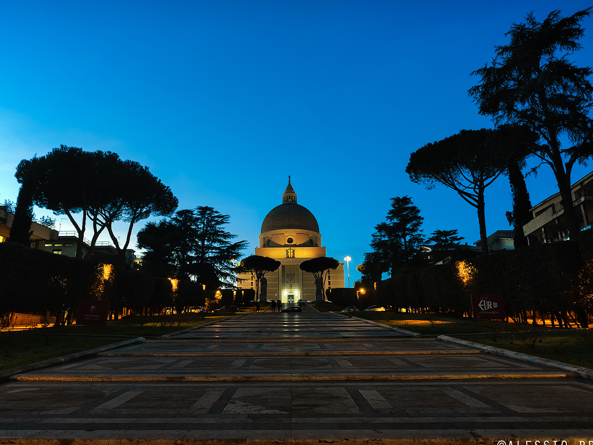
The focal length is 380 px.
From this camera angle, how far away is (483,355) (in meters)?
8.55

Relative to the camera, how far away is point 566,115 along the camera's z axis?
54.6 ft

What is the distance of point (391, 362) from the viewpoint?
7.49m

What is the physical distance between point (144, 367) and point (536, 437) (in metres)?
6.16

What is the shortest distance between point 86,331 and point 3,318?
3.60 metres

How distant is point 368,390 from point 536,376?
9.25 ft

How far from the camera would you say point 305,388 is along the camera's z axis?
516 centimetres

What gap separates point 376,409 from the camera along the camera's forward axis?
13.3ft

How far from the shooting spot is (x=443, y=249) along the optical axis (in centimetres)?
4792

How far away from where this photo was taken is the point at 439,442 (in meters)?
3.07

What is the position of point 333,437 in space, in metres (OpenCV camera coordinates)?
(0.31, 1.78, 3.15)

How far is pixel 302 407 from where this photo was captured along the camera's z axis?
4.11 metres

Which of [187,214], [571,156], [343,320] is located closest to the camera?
[571,156]

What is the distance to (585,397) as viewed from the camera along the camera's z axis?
4.51 metres

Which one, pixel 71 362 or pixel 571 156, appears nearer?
pixel 71 362

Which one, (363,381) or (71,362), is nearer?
(363,381)

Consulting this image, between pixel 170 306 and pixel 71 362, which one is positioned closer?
pixel 71 362

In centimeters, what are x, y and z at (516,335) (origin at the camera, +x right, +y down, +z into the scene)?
(617, 318, 1077)

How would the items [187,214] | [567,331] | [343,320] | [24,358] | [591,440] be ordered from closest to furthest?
1. [591,440]
2. [24,358]
3. [567,331]
4. [343,320]
5. [187,214]

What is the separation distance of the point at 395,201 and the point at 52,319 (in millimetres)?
38271

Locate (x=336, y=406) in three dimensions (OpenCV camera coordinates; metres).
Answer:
(0.43, 2.01, 4.14)

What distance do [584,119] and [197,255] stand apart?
4023 cm

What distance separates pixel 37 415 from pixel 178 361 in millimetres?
4102
